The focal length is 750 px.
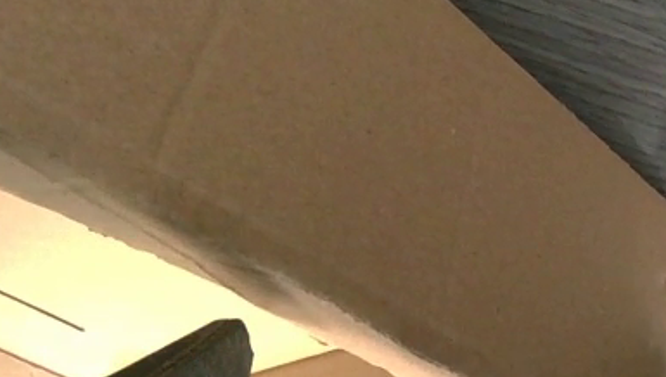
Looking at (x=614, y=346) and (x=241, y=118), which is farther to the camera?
(x=614, y=346)

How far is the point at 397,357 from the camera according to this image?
113 millimetres

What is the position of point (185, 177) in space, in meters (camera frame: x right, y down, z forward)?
(-0.017, -0.001, 0.095)

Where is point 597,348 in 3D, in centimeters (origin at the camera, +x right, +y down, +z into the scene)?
(4.7, 2.9, 12.7)

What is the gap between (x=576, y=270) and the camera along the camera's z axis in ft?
0.425

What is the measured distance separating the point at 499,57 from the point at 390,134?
32 millimetres

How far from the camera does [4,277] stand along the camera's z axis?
30.0cm

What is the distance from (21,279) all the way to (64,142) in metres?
0.228

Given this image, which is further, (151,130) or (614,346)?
(614,346)

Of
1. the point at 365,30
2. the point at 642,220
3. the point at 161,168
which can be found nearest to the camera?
the point at 161,168

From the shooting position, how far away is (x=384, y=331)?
4.15 inches

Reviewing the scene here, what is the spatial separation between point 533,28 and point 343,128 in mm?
69

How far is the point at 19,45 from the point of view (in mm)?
89

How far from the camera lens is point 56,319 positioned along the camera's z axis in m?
0.317

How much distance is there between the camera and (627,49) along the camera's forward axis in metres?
0.150

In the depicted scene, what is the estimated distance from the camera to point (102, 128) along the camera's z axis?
3.60 inches

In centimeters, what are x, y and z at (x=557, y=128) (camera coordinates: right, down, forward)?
(4.2, -1.1, 13.7)

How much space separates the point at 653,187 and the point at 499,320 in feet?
0.255

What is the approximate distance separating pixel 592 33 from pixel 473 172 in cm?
5.3

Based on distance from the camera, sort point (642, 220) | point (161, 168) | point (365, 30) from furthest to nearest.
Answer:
point (642, 220)
point (365, 30)
point (161, 168)

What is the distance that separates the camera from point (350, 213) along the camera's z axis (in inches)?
4.17

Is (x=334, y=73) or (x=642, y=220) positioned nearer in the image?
(x=334, y=73)
